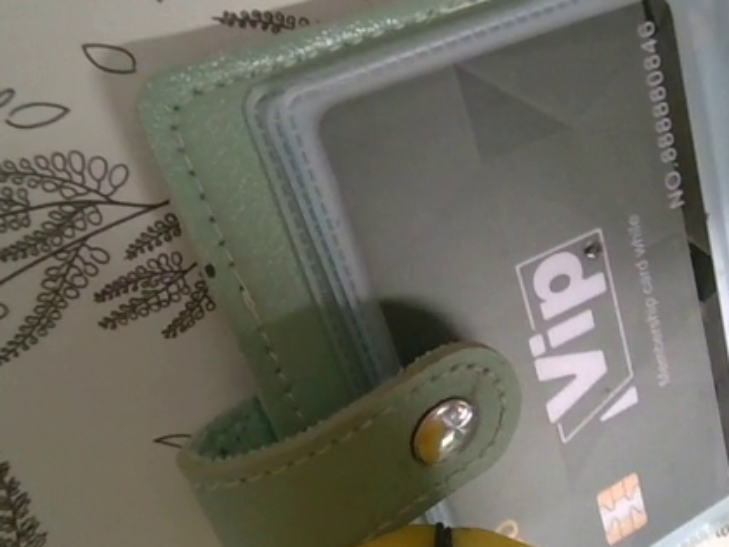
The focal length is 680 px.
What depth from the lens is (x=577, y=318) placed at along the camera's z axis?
99 millimetres

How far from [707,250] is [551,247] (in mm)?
29

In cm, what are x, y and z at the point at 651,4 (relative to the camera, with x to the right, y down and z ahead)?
(4.1, -3.9, 9.5)

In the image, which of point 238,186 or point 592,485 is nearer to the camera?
point 238,186

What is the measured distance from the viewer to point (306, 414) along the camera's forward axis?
0.089 metres

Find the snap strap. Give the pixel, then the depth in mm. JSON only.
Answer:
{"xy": [393, 448], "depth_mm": 83}

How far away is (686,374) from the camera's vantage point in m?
0.107

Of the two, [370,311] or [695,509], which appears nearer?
[370,311]

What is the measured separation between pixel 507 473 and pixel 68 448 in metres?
0.060

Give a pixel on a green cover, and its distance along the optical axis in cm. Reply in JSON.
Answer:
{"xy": [219, 224], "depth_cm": 8.3}

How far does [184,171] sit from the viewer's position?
8.2 centimetres

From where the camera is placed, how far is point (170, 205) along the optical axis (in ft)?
0.281

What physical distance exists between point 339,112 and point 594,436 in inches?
2.51

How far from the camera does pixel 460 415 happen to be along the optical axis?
3.44 inches

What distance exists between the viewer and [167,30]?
0.082 metres

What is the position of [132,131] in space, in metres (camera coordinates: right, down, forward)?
(-0.027, -0.017, 0.083)

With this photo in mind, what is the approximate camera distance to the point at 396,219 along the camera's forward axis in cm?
8.8

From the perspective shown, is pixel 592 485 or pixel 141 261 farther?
pixel 592 485
